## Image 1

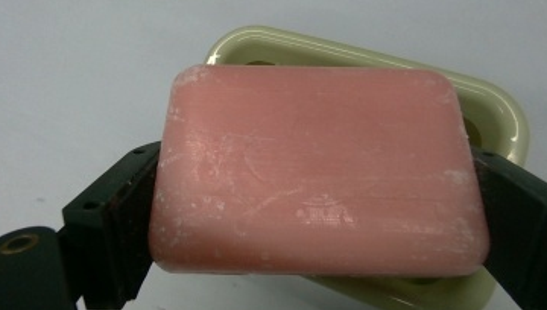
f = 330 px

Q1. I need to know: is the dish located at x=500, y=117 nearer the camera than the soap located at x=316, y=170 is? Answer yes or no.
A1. No

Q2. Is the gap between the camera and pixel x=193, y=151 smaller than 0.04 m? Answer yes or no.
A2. No

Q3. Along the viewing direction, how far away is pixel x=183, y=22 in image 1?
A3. Somewhere near 0.19 m.

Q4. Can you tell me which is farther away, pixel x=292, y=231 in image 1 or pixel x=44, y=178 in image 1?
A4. That's pixel x=44, y=178 in image 1.

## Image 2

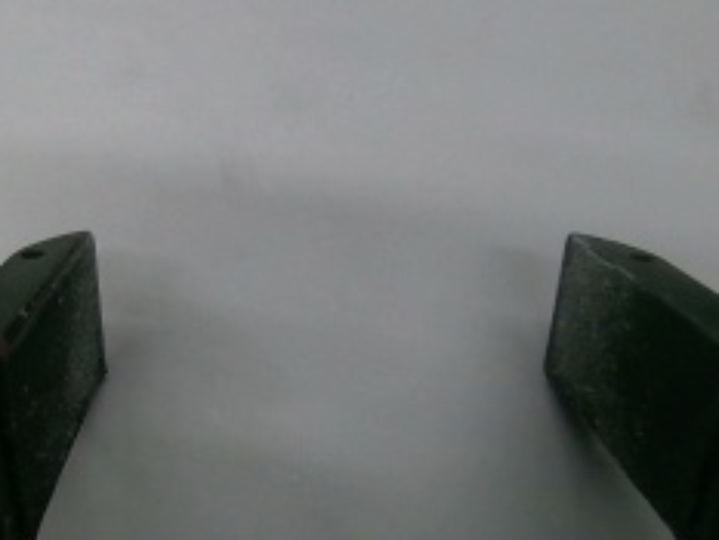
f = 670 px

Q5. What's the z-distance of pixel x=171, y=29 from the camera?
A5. It's about 0.13 m away.

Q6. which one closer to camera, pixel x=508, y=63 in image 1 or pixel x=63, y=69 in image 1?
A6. Pixel x=508, y=63 in image 1 is nearer the lens.

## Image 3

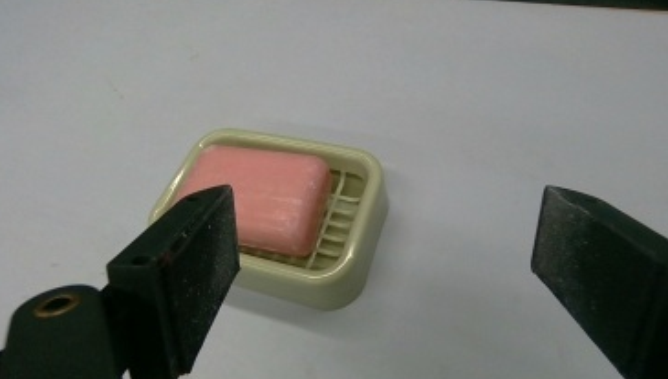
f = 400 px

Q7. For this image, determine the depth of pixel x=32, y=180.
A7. I'd say 0.31 m.

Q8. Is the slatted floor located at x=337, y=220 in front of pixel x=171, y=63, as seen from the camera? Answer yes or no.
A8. Yes

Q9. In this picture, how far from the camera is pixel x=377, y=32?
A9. Depth: 0.34 m.

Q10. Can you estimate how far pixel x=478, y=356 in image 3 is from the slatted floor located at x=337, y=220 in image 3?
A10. Around 0.10 m.

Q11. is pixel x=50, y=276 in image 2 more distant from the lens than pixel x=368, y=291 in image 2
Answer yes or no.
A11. No

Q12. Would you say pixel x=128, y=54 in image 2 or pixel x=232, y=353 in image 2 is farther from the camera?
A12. It would be pixel x=128, y=54 in image 2.

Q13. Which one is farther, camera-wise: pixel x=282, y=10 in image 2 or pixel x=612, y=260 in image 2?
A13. Pixel x=282, y=10 in image 2 is deeper.

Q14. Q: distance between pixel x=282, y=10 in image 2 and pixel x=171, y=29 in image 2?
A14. About 0.02 m apart.

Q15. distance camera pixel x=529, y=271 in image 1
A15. Roughly 0.07 m from the viewpoint.

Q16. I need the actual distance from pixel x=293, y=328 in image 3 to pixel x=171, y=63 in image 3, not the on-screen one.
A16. roughly 0.27 m

